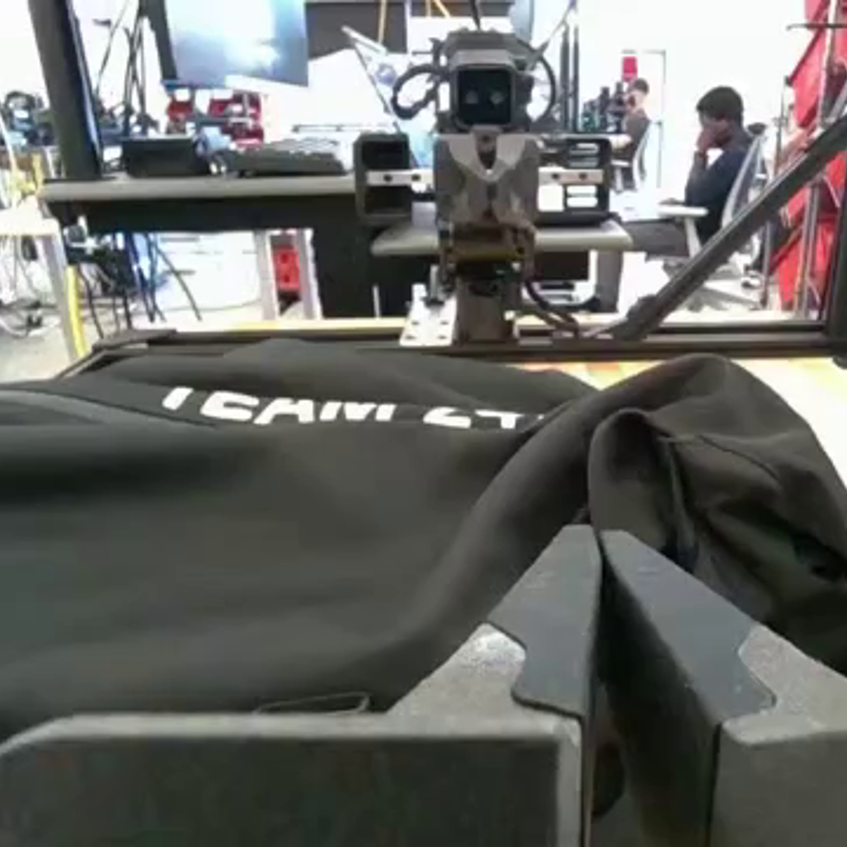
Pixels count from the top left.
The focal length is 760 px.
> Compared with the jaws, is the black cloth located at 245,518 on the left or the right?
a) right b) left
b
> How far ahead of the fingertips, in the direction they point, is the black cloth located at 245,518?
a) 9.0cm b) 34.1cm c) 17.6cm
c
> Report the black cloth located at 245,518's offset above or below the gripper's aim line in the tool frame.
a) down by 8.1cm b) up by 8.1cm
a
